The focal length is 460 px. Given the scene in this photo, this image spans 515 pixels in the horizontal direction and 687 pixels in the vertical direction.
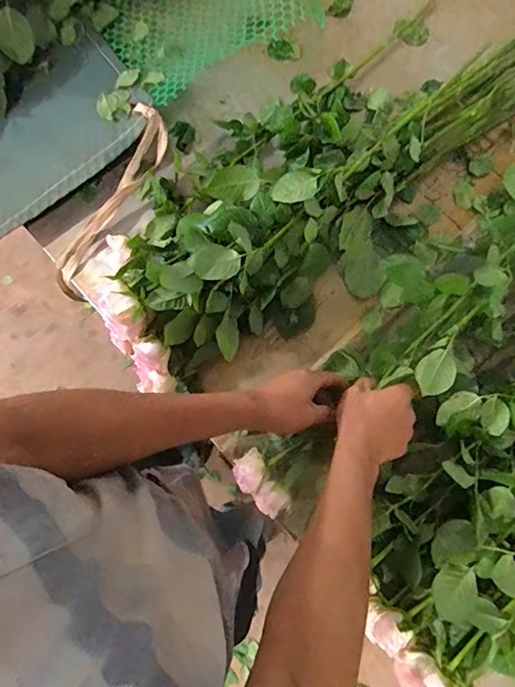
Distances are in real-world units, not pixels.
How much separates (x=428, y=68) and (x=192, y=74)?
35.0 centimetres

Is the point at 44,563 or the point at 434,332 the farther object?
the point at 434,332

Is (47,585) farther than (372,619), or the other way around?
(372,619)

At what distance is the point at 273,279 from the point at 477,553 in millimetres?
376

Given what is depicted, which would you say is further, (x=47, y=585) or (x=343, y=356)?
(x=343, y=356)

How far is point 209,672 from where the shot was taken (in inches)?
12.56

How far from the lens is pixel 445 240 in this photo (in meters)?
0.64

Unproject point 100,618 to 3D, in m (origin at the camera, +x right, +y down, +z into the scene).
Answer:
(-0.093, 0.162, 0.272)

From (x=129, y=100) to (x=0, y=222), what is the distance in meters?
0.25

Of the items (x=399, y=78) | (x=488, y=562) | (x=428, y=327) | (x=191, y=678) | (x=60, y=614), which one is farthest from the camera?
(x=399, y=78)

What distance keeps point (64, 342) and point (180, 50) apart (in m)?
1.01

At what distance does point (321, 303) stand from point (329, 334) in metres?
0.04

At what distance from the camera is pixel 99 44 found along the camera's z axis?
0.71 m

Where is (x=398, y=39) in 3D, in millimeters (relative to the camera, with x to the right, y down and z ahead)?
(211, -455, 692)

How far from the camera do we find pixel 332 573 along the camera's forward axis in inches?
15.71

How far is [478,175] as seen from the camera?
65.2 cm

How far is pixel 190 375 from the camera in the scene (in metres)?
0.60

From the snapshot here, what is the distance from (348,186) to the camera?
0.59 metres

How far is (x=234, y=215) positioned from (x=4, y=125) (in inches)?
15.89

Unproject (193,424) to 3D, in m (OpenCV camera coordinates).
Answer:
(-0.064, 0.082, 0.464)

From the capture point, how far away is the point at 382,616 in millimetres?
518

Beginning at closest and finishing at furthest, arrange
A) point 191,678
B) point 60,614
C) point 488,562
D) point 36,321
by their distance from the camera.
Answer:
point 60,614 → point 191,678 → point 488,562 → point 36,321

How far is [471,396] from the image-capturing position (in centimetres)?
54.4
